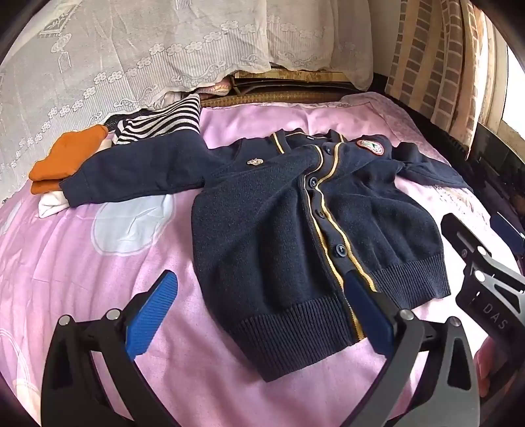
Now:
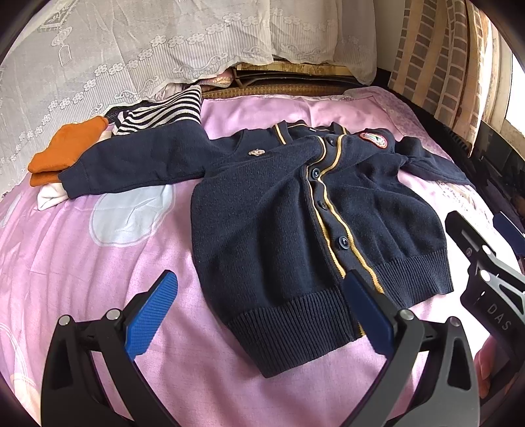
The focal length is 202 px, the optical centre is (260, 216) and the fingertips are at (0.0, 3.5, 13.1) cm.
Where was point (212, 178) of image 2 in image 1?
[211, 188]
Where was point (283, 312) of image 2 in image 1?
[283, 319]
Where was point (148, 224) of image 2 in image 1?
[150, 233]
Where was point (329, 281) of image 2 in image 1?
[327, 288]
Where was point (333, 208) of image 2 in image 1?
[331, 216]
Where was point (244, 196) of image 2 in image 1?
[243, 206]
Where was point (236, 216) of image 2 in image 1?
[235, 226]
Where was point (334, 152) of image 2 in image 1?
[331, 161]
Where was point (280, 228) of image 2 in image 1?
[278, 238]
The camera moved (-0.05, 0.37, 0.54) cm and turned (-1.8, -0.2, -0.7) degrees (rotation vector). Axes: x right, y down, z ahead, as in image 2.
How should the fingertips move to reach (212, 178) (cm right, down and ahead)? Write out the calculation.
Match in image 1: (211, 188)
Lens distortion: small
Without the rotation = (211, 188) rotated by (1.8, 0.2, 0.7) degrees = (212, 181)
Shift in y = 181 - 178 = 3 px, too small to triangulate
Depth by eye ~ 20.5 cm
Right of the camera ~ -5.1 cm
Down from the camera ~ -4.0 cm
From the fingertips = (right, down, depth) - fingertips = (-5.1, -4.0, 20.5) - (0.0, 3.5, 13.1) = (-5.1, -7.5, 7.4) cm
Would closing now pinch that exact spot? no
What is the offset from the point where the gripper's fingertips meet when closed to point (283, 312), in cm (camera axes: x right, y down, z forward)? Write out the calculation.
Match in image 1: (283, 319)
Lens distortion: too large to triangulate
Depth by eye ~ 14.7 cm
Right of the camera ~ 1.9 cm
Down from the camera ~ 7.7 cm
From the fingertips = (right, down, depth) - fingertips = (1.9, 7.7, 14.7) - (0.0, 3.5, 13.1) = (1.9, 4.2, 1.6) cm
Would closing now pinch that exact spot? no
